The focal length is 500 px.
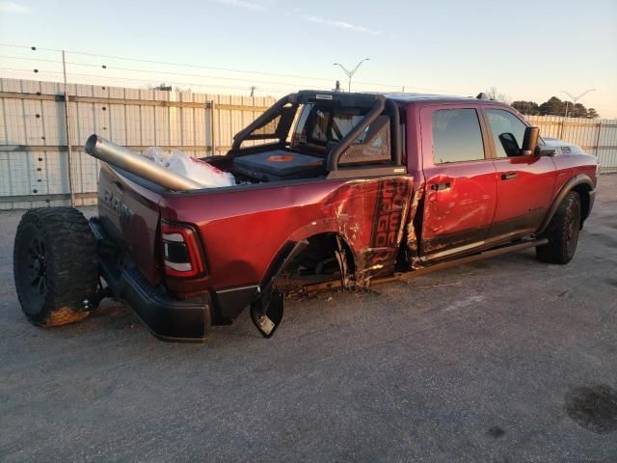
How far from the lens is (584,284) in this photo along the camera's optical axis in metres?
5.29

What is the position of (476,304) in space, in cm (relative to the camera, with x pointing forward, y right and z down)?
(465, 158, 68)

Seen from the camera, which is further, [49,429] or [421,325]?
[421,325]

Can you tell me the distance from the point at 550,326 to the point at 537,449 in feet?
6.01

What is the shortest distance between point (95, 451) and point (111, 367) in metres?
0.88

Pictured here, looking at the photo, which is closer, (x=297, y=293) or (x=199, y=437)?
(x=199, y=437)

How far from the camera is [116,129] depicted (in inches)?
398

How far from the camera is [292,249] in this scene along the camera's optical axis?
3371mm

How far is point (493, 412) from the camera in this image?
291 centimetres

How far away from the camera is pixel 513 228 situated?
17.1ft

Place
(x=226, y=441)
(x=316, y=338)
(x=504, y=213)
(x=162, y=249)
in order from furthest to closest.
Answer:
(x=504, y=213), (x=316, y=338), (x=162, y=249), (x=226, y=441)

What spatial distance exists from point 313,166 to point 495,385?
81.6 inches

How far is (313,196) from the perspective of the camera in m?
3.49

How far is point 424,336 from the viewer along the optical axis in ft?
12.9

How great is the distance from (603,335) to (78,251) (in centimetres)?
416

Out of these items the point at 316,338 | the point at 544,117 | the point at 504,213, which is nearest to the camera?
the point at 316,338

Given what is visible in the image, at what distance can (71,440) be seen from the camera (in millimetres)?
2559

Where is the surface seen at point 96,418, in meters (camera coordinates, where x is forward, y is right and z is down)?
(2.76, -1.18, 1.04)

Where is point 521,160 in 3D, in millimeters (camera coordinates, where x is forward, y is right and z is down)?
(5039, 2163, -721)

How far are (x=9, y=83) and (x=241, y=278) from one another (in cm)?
807

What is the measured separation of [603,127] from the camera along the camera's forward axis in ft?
62.2

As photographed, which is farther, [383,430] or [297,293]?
[297,293]

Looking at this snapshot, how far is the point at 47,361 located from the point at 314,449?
6.57ft
